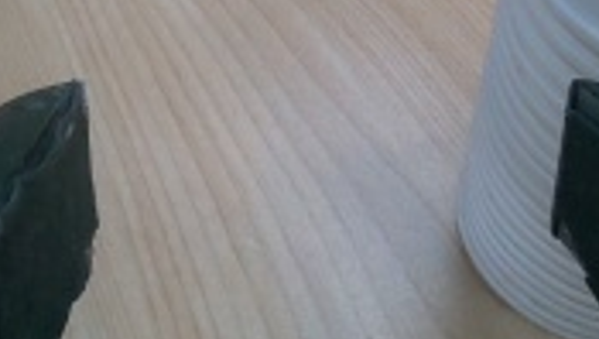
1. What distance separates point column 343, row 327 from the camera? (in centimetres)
19 centimeters
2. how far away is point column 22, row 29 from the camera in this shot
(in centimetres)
25 centimeters
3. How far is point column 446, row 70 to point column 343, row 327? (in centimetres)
9 centimeters
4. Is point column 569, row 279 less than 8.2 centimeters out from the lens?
no
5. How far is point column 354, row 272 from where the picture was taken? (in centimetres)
20 centimeters
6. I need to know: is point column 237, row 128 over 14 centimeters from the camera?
yes
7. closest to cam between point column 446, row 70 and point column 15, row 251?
point column 15, row 251
